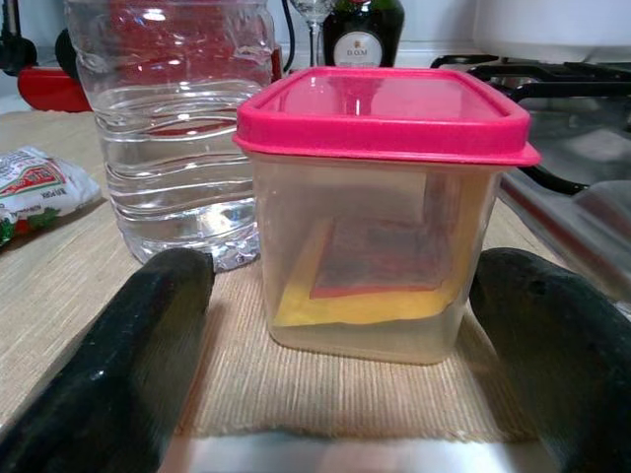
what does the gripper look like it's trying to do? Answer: grasp the plastic container
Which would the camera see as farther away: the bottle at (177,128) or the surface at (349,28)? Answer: The surface at (349,28) is more distant.
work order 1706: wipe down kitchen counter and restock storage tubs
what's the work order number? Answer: the work order number is 1706.
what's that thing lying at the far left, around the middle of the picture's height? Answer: it's a crumpled white, red and green plastic packet.
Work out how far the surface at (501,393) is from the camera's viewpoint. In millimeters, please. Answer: I'd estimate 98 millimetres.
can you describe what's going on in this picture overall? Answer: a black two-fingered gripper is positioned around a clear plastic container with a pink top, sitting on a beige woven mat. a clear plastic vessel, a shiny packet and a dark bottle are nearby. there's a stove on the right.
